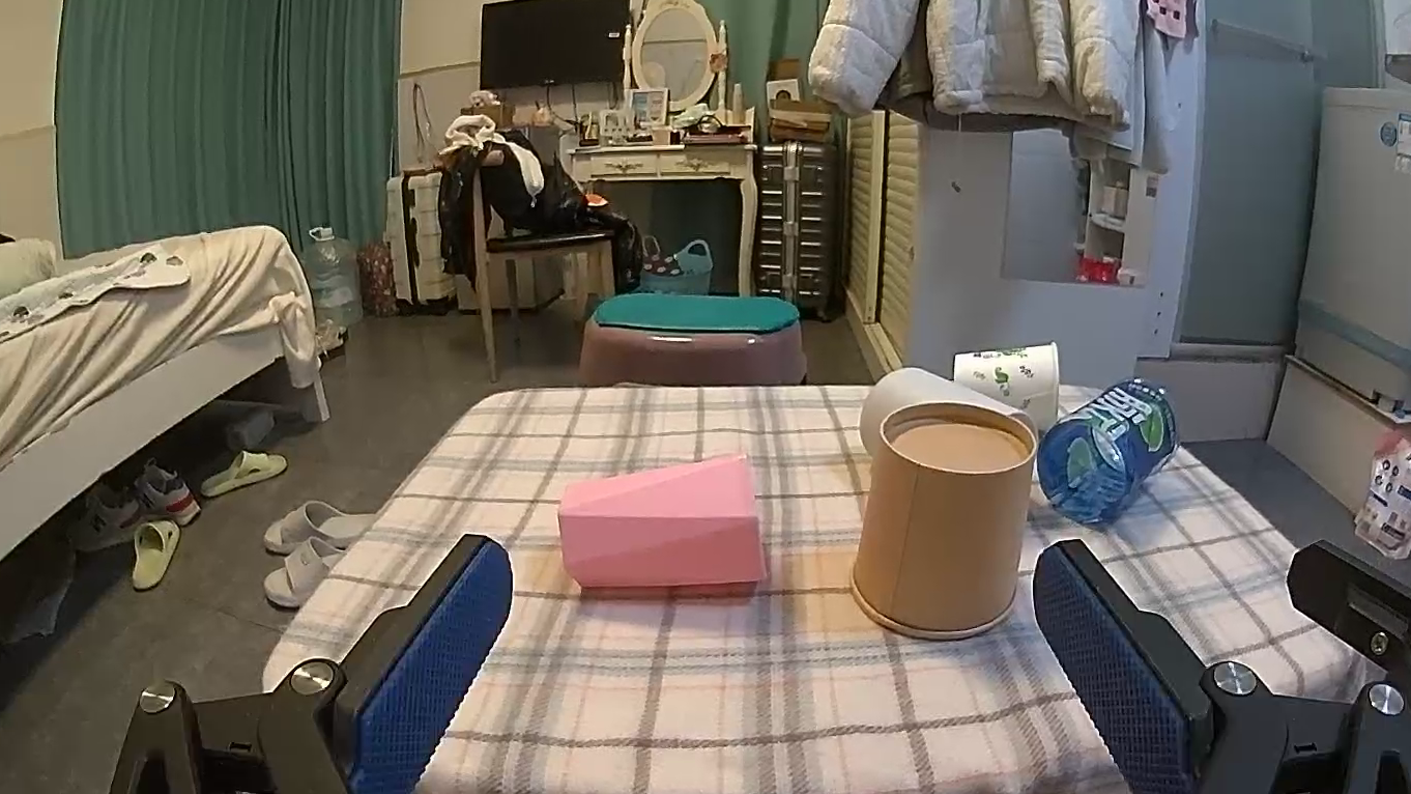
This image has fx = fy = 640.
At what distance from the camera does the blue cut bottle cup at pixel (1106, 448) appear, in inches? ~13.0 inches
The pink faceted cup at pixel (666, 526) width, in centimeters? ~6.2 centimeters
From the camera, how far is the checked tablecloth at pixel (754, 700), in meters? ~0.237 meters
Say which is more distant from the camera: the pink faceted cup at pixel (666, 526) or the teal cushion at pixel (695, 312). the teal cushion
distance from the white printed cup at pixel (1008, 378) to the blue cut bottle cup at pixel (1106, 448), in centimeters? ~13.1 centimeters
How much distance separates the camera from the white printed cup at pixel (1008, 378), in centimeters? ~45.5 centimeters
